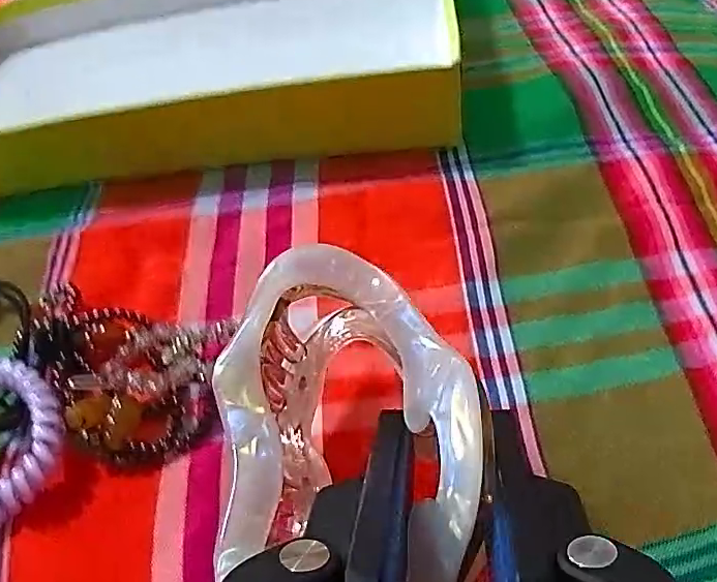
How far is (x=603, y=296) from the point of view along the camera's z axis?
168 millimetres

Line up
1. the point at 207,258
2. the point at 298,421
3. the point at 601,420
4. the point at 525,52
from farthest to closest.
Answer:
the point at 525,52 → the point at 207,258 → the point at 601,420 → the point at 298,421

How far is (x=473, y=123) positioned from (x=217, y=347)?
0.403 feet

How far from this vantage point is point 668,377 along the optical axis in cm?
14.9

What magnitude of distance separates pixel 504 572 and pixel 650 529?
70 mm

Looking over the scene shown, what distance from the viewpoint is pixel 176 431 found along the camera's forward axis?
157mm

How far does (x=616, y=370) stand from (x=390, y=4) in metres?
0.218

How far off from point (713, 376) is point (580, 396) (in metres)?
0.037

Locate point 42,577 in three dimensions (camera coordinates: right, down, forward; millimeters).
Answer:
(-80, 70, 132)

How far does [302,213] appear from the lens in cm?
20.3

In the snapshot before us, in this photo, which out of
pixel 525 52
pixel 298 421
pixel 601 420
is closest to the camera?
pixel 298 421

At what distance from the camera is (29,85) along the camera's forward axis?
293 millimetres

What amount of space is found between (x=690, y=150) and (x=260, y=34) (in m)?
0.201

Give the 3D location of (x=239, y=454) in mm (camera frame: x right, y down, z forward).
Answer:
(-21, 28, 107)

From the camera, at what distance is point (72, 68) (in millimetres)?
296

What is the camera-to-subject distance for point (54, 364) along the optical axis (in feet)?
0.551

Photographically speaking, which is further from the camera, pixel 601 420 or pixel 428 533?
pixel 601 420

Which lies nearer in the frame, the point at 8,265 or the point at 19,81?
the point at 8,265

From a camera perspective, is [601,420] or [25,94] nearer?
[601,420]

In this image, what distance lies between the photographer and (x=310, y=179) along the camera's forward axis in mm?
214

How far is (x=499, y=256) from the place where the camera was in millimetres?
182

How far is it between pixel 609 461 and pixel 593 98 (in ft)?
0.478

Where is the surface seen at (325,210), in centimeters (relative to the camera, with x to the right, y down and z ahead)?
(-1.1, -2.6, 20.3)
